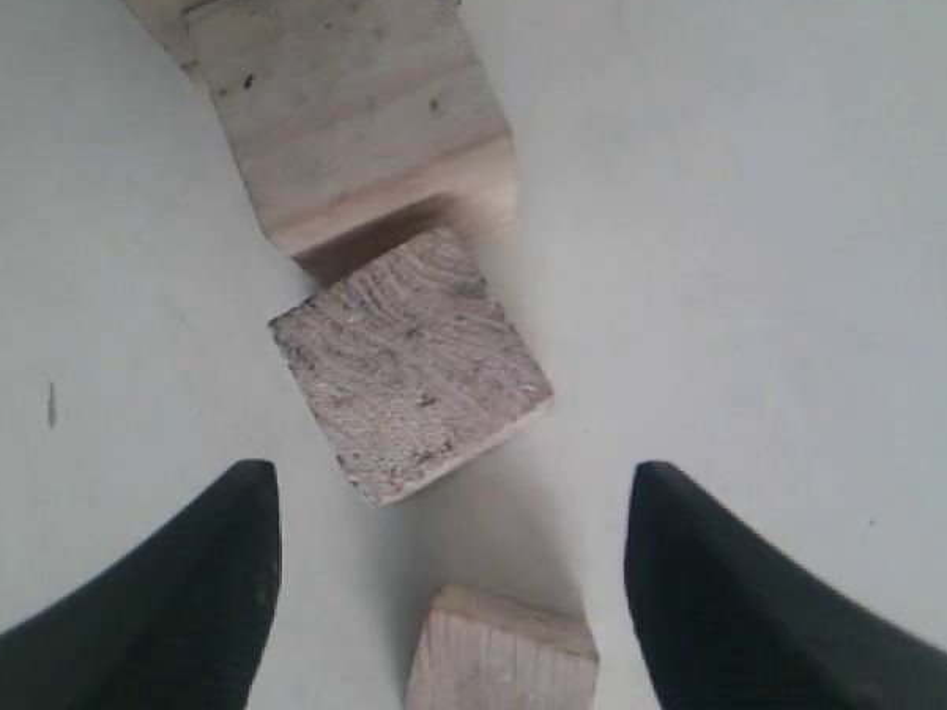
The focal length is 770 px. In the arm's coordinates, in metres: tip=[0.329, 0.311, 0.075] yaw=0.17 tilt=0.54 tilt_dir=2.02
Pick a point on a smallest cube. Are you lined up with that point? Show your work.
Smallest cube: pixel (416, 375)
Spot straight below the gripper: (499, 472)
Gap right in the picture ≈ -0.015 m
Gap up in the picture ≈ 0.024 m
Picture right, in the arm's axes = (cos(yaw), sin(yaw)) = (cos(0.17), sin(0.17)) = (0.986, 0.169)
Picture up, in the arm's axes = (-sin(yaw), cos(yaw)) = (-0.169, 0.986)
Move = gap right · picture right + gap up · picture up = -0.015 · (0.986, 0.169) + 0.024 · (-0.169, 0.986) = (-0.019, 0.021) m
Target = tip + move = (0.329, 0.311) + (-0.019, 0.021) = (0.310, 0.332) m
Length of the move = √((-0.019)² + 0.021²) = 0.028 m
Lined up (within 0.02 m)? 0.028 ≥ 0.02, so no
